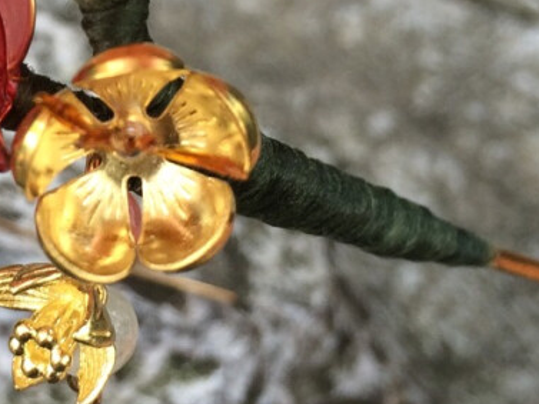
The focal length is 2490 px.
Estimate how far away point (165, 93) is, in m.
0.181
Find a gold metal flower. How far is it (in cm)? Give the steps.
Position in the image: (135, 164)
Endpoints: (42, 243), (230, 86)
Size in pixels = sqrt((230 - 42)**2 + (243 - 86)**2) = 245 px
Physical size ~ 1.8 cm
Depth = focal length * physical size / size in pixels = 2490 * 1.8 / 245 = 18.3 cm
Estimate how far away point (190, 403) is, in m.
0.243
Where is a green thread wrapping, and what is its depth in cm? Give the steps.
Position in the image: (350, 210)
Endpoints: (248, 176), (492, 257)
Size in pixels = sqrt((492 - 248)**2 + (257 - 176)**2) = 257 px
Physical size ~ 2.0 cm
Depth = focal length * physical size / size in pixels = 2490 * 2.0 / 257 = 19.4 cm
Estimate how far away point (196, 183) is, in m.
0.180
